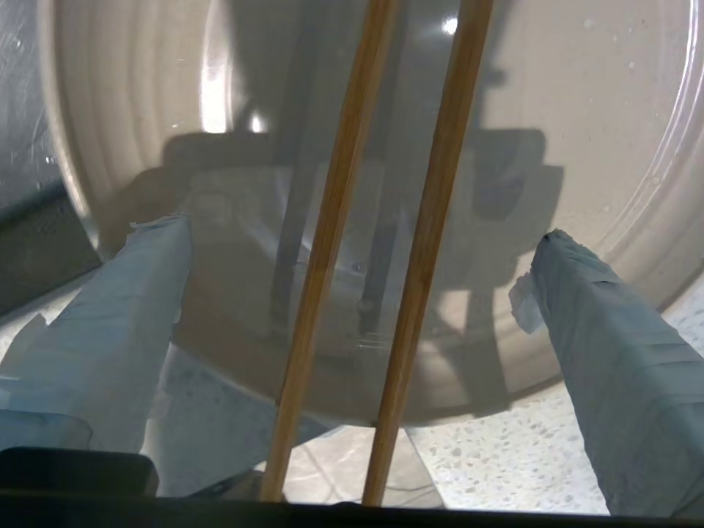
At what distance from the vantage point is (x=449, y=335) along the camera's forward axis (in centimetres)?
16.5

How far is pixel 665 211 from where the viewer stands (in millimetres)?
159

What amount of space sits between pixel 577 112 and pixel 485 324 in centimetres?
7.3

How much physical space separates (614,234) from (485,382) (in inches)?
2.57

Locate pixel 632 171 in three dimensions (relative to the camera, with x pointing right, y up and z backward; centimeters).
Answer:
(9.0, 3.0, -15.8)

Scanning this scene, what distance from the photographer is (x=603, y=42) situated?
0.145 meters

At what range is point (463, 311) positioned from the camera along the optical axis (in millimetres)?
166

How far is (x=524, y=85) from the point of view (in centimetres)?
14.8

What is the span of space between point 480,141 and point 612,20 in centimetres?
4.9

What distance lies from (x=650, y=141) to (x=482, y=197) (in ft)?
0.179

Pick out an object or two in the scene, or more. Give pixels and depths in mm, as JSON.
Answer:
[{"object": "white plate", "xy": [617, 110], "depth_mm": 152}]

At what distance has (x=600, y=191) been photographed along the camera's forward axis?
0.524 ft

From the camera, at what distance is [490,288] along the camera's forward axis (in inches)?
6.50

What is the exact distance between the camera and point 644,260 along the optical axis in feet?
0.526

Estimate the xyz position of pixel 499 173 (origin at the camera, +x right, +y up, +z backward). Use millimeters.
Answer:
(47, 29, -155)
